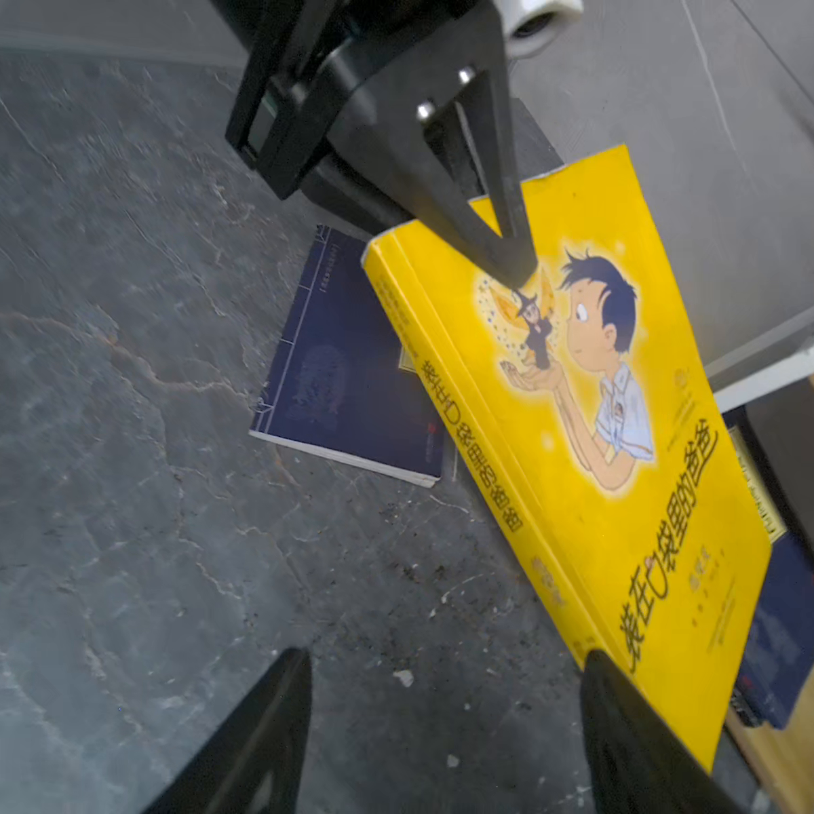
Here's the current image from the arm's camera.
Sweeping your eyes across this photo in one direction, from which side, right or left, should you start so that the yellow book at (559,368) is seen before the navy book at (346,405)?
right
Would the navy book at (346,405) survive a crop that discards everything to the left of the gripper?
no
